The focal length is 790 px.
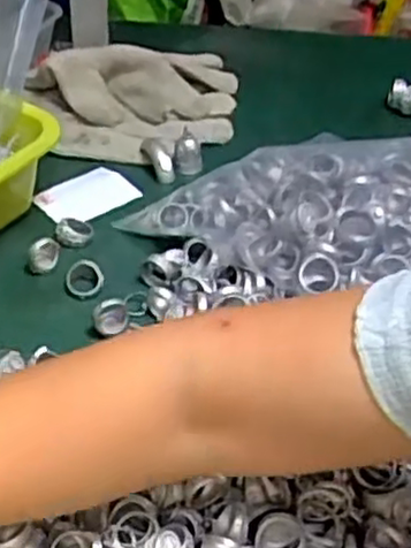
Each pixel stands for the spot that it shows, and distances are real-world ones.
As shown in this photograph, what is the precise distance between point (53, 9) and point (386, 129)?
0.339m

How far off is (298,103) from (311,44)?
112mm

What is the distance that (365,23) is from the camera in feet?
5.520

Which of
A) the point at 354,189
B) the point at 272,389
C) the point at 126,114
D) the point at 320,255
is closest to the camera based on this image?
the point at 272,389

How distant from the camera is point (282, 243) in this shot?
52.4 centimetres

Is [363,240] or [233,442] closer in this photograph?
[233,442]

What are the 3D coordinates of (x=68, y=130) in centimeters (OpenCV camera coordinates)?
(-11.7, -12.1, 68.3)

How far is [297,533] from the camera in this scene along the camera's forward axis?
0.374m

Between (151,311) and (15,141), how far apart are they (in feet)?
0.560

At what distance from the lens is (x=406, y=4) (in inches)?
64.17

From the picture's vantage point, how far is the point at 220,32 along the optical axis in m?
0.860

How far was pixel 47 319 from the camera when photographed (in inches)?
20.56

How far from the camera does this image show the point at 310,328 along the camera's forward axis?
1.033 ft

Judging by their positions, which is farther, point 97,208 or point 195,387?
point 97,208

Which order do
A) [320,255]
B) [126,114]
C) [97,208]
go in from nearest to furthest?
1. [320,255]
2. [97,208]
3. [126,114]

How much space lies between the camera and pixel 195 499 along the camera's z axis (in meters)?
0.397

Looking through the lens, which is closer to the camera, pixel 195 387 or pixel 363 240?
pixel 195 387

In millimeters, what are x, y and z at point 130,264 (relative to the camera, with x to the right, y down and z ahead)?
(-56, -7, 586)

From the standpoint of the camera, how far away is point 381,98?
2.512 feet

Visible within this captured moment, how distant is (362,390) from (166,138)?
0.441m

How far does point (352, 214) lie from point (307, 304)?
0.203 meters

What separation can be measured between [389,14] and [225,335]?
1495 millimetres

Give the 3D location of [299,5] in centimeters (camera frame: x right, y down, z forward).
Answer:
(18.0, -50.9, 155.9)
